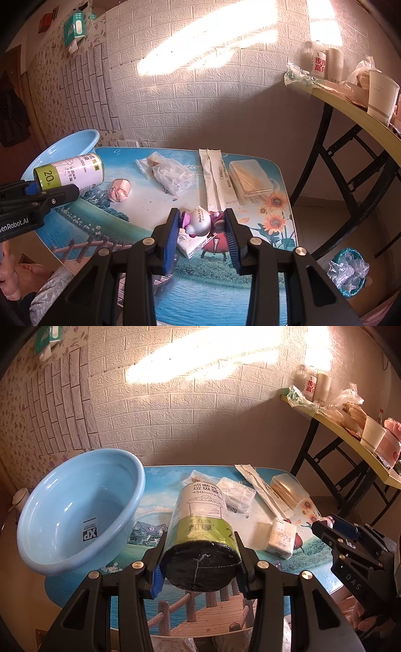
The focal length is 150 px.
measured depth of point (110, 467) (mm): 264
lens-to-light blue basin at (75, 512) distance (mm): 252
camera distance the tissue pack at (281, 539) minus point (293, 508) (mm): -74
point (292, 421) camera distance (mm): 621
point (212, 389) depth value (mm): 538
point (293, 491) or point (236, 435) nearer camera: point (293, 491)
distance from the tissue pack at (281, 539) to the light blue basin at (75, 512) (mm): 406
